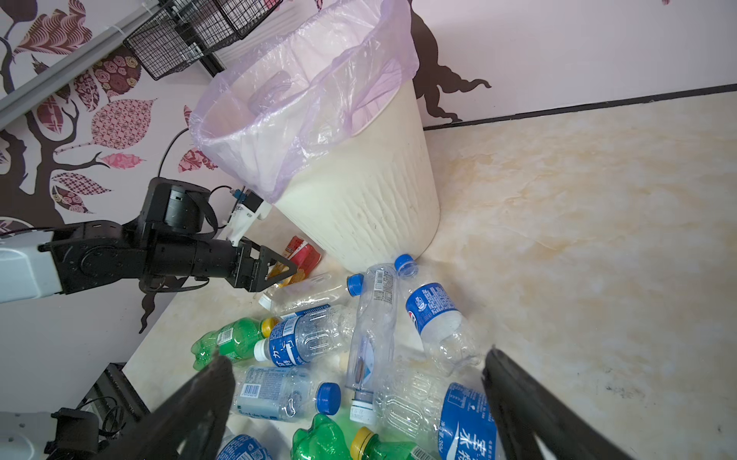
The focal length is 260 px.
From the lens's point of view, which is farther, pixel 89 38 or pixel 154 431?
pixel 89 38

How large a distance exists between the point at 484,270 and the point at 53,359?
2.902 feet

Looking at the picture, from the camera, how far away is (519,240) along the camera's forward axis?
14.34 inches

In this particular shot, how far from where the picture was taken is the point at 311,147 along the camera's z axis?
212 millimetres

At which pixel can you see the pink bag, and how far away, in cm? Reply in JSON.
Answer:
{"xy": [319, 79], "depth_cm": 20.2}

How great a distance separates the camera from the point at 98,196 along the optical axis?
0.595 meters

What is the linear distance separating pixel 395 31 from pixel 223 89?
0.259 metres

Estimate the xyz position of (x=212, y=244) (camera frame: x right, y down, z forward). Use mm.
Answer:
(-213, 37, 381)

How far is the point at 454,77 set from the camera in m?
0.542

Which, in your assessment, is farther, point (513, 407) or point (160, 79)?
point (160, 79)

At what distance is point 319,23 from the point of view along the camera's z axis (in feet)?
1.234

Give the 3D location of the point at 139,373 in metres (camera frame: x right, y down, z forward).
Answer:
(-0.469, 0.315, 0.557)

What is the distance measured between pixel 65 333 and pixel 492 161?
3.129ft

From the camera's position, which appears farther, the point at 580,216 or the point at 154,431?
the point at 580,216

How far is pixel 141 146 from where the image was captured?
2.135ft

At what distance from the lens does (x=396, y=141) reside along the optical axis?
0.281 meters

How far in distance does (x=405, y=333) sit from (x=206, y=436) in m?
0.316

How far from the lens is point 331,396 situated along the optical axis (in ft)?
1.050
